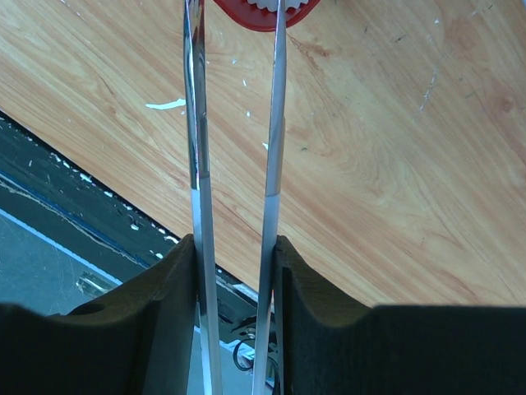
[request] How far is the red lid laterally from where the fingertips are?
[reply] Right: 7 mm.
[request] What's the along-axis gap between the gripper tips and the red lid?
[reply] 60 mm.
